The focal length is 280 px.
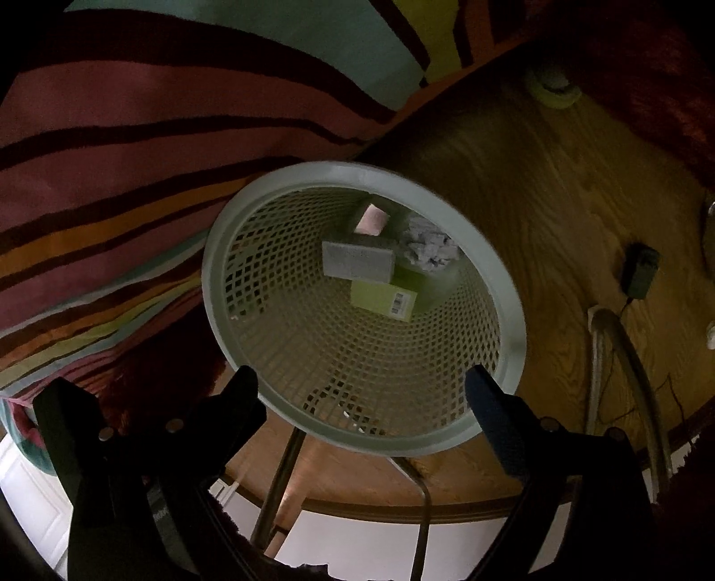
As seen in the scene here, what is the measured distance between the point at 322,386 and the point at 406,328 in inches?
5.23

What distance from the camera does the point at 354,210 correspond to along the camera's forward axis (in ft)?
1.11

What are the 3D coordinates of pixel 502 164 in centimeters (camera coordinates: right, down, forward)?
(17.4, -15.9, 28.3)

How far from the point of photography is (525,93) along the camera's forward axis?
0.745ft

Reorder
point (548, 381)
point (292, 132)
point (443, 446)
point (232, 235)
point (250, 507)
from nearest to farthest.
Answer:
point (292, 132), point (232, 235), point (443, 446), point (548, 381), point (250, 507)

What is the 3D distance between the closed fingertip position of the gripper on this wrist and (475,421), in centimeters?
11.7

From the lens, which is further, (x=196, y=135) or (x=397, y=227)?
(x=397, y=227)

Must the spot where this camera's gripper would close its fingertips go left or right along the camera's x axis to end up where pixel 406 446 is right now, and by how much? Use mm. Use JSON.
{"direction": "right", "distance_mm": 38}

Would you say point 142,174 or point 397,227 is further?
point 397,227

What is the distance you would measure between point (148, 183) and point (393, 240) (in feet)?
0.96

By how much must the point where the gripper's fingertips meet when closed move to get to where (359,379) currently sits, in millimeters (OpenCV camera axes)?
(-5, 61, 168)

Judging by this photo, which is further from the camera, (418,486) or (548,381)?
(418,486)

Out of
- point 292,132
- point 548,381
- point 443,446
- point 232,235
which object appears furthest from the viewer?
point 548,381

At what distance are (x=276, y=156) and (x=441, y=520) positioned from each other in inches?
37.87

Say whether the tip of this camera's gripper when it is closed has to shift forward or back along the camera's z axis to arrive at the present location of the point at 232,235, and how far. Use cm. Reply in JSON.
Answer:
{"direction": "forward", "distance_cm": 4.8}

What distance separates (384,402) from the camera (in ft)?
0.87

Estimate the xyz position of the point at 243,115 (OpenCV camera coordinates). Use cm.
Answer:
(-4.7, -6.9, 8.4)

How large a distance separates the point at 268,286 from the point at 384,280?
131 millimetres

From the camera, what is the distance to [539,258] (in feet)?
1.04

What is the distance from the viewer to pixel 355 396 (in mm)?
280

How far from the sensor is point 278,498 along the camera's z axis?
30.0 cm

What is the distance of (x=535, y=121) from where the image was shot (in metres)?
0.24

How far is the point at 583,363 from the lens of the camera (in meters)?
0.34

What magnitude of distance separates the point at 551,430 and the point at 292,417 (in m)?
0.24

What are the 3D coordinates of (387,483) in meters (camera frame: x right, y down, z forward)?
(0.075, 0.589, 0.693)

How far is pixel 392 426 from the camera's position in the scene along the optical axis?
0.24 m

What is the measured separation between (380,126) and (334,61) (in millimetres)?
100
